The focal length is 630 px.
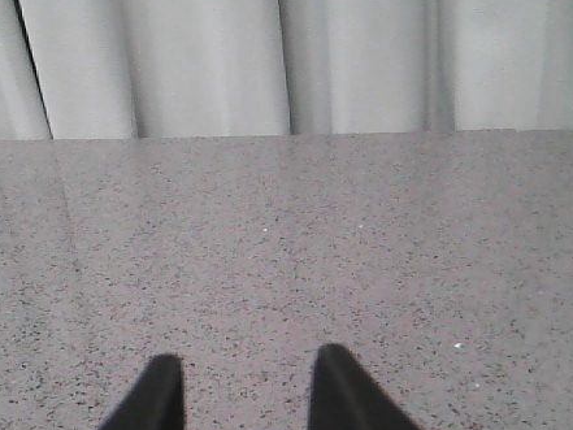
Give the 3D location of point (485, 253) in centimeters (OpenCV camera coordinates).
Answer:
(13.7, 2.7, 44.9)

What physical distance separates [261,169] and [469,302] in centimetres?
25.6

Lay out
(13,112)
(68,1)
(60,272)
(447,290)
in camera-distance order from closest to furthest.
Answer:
(447,290) < (60,272) < (68,1) < (13,112)

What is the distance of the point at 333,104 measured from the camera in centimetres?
66.3

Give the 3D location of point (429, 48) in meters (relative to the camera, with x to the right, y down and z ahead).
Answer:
(0.138, -0.162, 0.633)

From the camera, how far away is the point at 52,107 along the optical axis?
2.219 ft

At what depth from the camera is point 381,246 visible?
18.26 inches

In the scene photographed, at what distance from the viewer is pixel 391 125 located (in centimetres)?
66.3

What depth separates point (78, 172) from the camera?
2.006ft

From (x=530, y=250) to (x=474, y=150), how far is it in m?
0.182

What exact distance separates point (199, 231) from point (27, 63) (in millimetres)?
319

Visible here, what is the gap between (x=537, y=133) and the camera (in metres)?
0.640

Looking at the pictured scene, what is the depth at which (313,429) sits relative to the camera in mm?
109

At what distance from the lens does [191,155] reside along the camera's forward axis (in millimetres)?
635

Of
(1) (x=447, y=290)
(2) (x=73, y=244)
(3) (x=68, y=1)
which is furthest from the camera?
(3) (x=68, y=1)

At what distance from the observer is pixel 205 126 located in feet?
2.259

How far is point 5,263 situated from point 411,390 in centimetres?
30.8

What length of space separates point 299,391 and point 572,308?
175 millimetres

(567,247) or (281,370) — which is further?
(567,247)

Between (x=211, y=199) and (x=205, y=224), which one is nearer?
(x=205, y=224)

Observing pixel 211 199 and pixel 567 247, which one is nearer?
pixel 567 247

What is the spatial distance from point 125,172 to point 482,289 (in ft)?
1.154

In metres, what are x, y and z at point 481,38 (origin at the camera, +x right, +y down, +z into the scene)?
(0.183, -0.167, 0.619)
